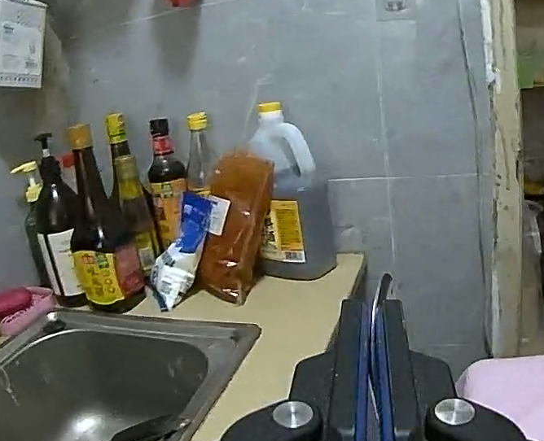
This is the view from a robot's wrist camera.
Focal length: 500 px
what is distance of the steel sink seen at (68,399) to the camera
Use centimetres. 66.7 centimetres
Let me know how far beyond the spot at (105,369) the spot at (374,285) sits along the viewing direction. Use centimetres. 12.4 centimetres
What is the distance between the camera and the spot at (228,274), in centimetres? 69.7 centimetres
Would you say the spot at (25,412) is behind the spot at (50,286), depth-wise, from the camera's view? No
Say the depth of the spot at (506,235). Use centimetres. 71.4 centimetres
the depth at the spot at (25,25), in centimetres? 69.2 centimetres
